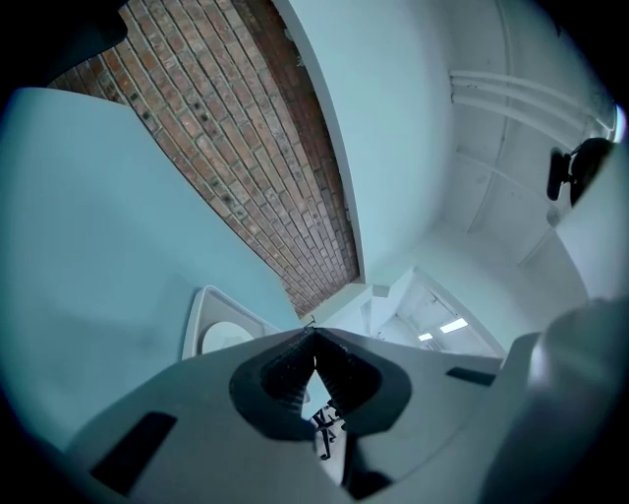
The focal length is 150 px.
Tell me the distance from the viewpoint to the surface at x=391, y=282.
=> Maybe 168.7 centimeters.
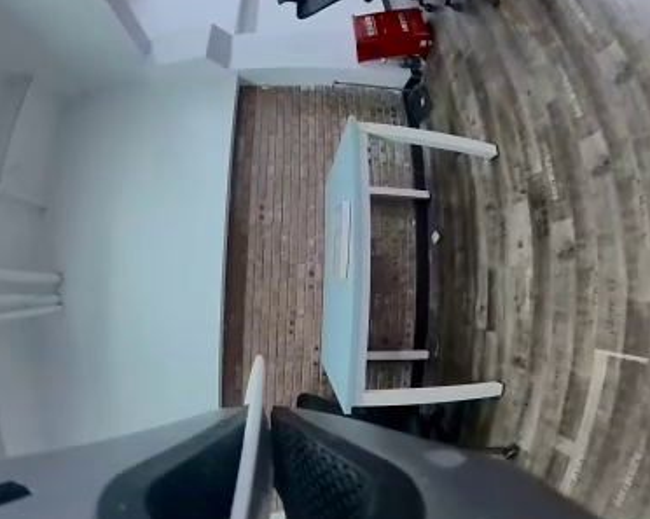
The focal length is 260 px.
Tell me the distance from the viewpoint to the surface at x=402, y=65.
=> Maybe 197.4 centimeters.
